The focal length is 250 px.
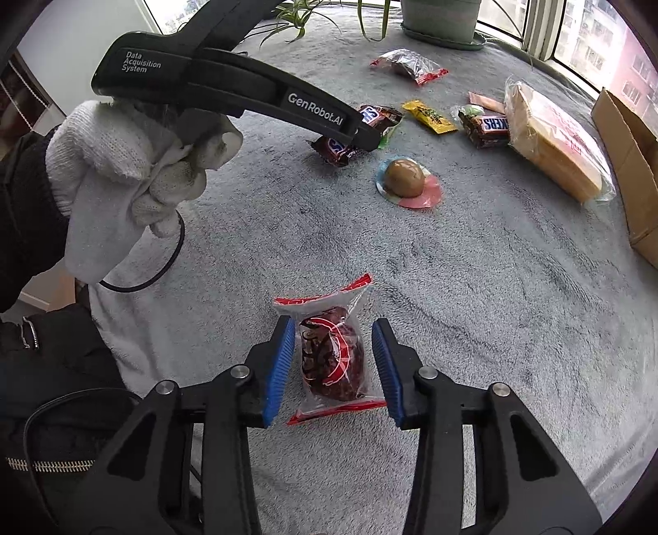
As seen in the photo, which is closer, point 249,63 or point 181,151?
point 249,63

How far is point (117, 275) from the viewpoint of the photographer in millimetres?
187

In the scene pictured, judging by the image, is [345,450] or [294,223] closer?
[345,450]

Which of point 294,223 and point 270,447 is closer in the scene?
point 270,447

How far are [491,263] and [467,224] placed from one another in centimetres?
3.1

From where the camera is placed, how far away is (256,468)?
112 millimetres

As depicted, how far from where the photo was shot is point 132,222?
107 mm

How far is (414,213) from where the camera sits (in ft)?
0.53

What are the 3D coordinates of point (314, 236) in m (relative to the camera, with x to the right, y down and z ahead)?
(-0.010, -0.016, 0.166)

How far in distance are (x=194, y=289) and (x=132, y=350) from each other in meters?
0.09

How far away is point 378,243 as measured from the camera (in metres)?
0.16

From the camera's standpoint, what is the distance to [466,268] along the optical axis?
0.14m

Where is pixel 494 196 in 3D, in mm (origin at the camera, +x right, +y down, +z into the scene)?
(122, -48, 155)

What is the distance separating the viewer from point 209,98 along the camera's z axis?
0.07 meters

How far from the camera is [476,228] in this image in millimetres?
149

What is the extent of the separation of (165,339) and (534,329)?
0.842ft

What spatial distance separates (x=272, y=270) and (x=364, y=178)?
9.3cm

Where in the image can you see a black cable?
[167,265]
